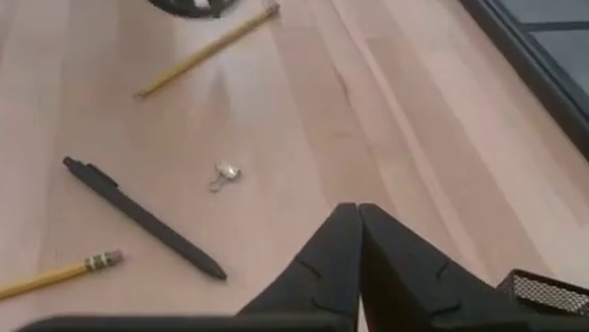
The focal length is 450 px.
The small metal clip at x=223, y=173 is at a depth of 33 cm.
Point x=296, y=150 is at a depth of 35 cm.
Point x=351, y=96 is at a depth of 40 cm.
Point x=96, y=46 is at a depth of 41 cm.
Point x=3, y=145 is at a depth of 33 cm.
